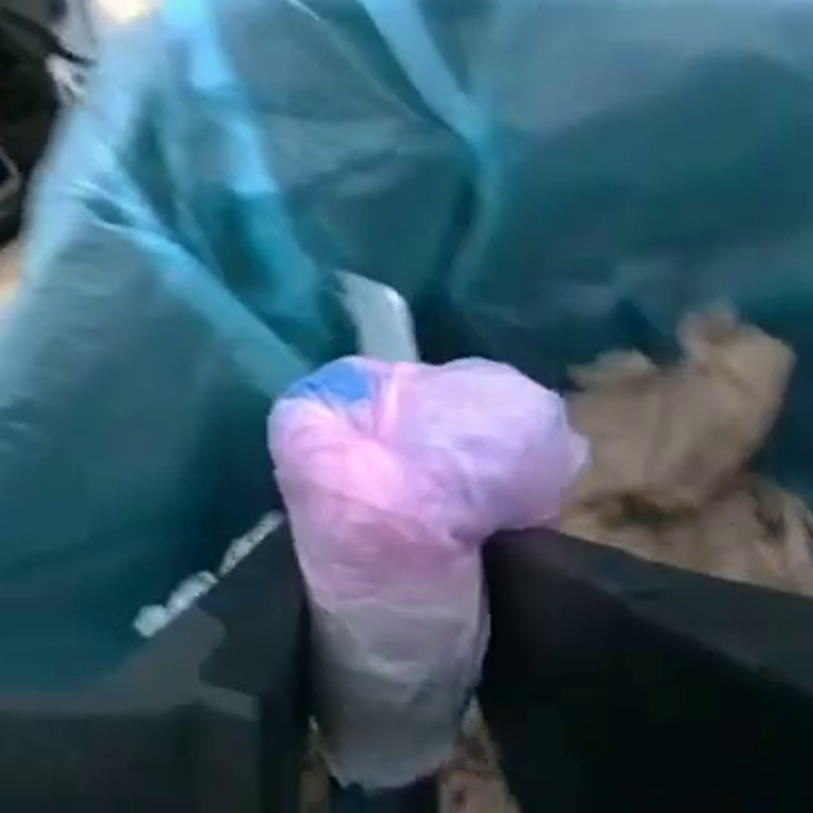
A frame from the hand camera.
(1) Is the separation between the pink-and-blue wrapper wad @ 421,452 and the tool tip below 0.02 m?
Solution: no
